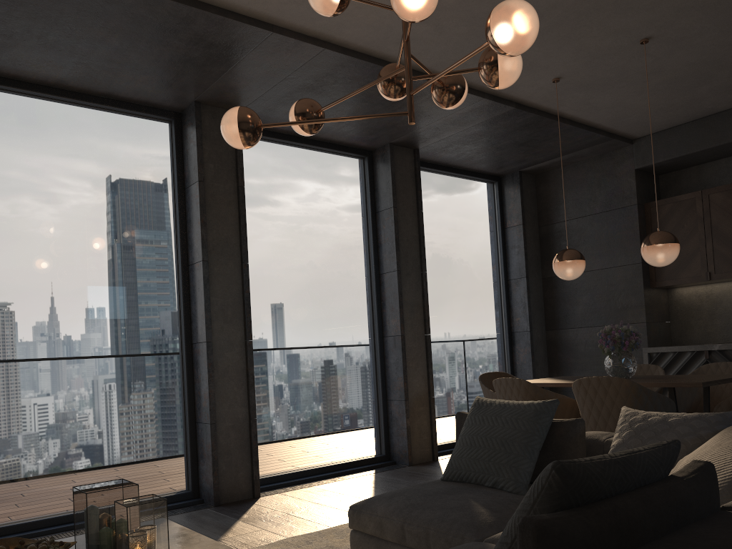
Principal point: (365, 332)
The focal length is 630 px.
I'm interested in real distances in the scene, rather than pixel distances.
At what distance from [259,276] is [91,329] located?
1416mm

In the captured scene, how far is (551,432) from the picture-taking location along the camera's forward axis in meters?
2.98

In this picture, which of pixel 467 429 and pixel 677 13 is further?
pixel 677 13

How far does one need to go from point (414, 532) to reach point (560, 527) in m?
1.45

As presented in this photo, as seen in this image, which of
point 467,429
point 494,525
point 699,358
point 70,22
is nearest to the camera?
point 494,525

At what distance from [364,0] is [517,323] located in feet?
16.2

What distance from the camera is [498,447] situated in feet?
9.74

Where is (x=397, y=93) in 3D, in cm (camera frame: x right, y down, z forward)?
(17, -127, 336)

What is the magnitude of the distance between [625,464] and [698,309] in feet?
18.5

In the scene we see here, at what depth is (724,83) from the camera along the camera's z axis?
5097mm

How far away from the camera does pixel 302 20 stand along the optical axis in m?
3.77

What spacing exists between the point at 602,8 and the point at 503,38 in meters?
2.09

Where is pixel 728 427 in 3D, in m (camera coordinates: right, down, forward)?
(1.41, 0.37, 2.46)

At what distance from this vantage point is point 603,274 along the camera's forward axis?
6663 mm

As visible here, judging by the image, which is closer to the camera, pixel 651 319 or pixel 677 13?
pixel 677 13

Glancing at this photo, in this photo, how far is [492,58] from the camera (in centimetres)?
268

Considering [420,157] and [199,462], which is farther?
[420,157]

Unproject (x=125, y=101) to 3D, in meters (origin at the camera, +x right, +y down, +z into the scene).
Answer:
(-1.78, -1.70, 4.66)

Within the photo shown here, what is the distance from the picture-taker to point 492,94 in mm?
5040

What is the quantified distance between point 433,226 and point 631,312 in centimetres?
220

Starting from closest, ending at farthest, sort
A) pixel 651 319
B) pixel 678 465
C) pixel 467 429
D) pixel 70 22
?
pixel 678 465 → pixel 467 429 → pixel 70 22 → pixel 651 319

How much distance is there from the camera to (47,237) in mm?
4294

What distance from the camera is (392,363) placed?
234 inches
